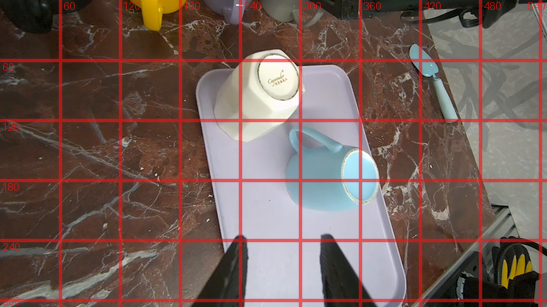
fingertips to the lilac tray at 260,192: 20.8 cm
